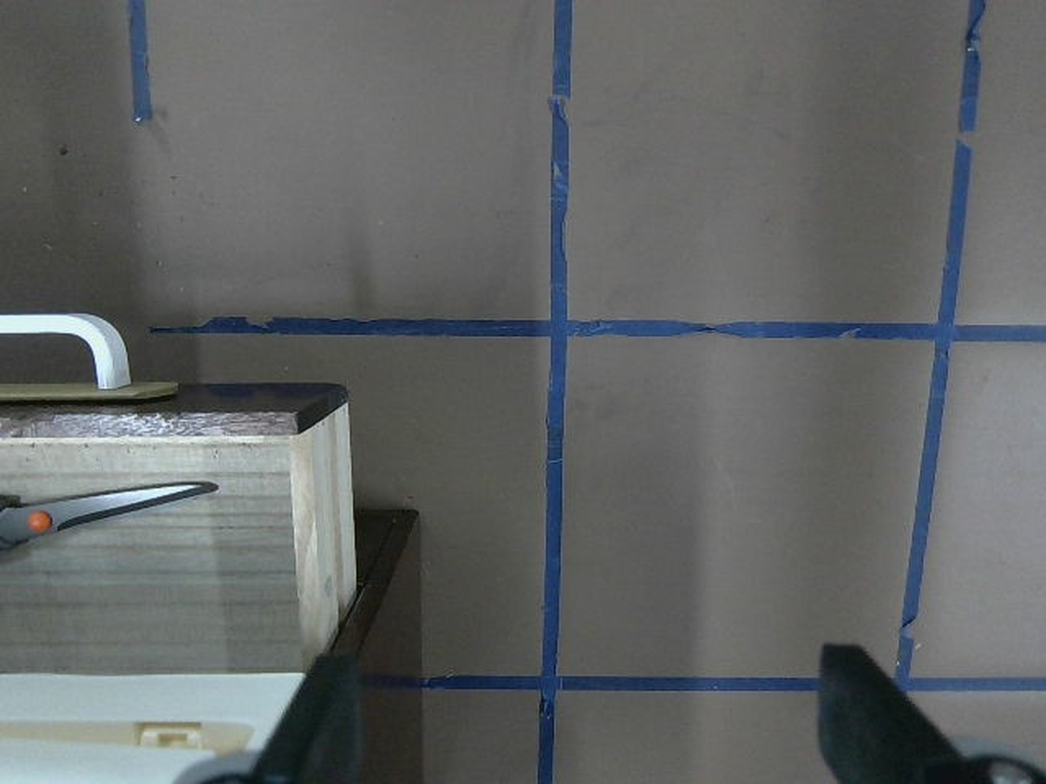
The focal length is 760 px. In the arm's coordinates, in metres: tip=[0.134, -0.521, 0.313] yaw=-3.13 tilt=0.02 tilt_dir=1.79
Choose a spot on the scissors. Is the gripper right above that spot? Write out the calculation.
Scissors: pixel (23, 521)
Going straight down, the gripper lands at: (545, 419)
Gap right in the image ~ -0.240 m
Gap up in the image ~ -0.019 m
Image right, in the arm's axes = (cos(yaw), sin(yaw)) = (cos(-3.13), sin(-3.13)) = (-1.000, -0.012)
Image up, in the arm's axes = (-sin(yaw), cos(yaw)) = (0.012, -1.000)
Move = gap right * image right + gap up * image up = -0.240 * (-1.000, -0.012) + (-0.019) * (0.012, -1.000) = (0.240, 0.022) m
Target = tip + move = (0.134, -0.521) + (0.240, 0.022) = (0.374, -0.499) m
Distance to move = sqrt(0.240**2 + 0.022**2) = 0.241 m
Lined up (within 0.02 m)? 0.241 >= 0.02, so no
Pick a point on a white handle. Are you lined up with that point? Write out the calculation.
White handle: pixel (95, 330)
Going straight down, the gripper lands at: (545, 419)
Gap right in the image ~ -0.208 m
Gap up in the image ~ 0.066 m
Image right, in the arm's axes = (cos(yaw), sin(yaw)) = (cos(-3.13), sin(-3.13)) = (-1.000, -0.012)
Image up, in the arm's axes = (-sin(yaw), cos(yaw)) = (0.012, -1.000)
Move = gap right * image right + gap up * image up = -0.208 * (-1.000, -0.012) + 0.066 * (0.012, -1.000) = (0.209, -0.064) m
Target = tip + move = (0.134, -0.521) + (0.209, -0.064) = (0.343, -0.585) m
Distance to move = sqrt(0.209**2 + (-0.064)**2) = 0.219 m
Lined up (within 0.02 m)? 0.219 >= 0.02, so no
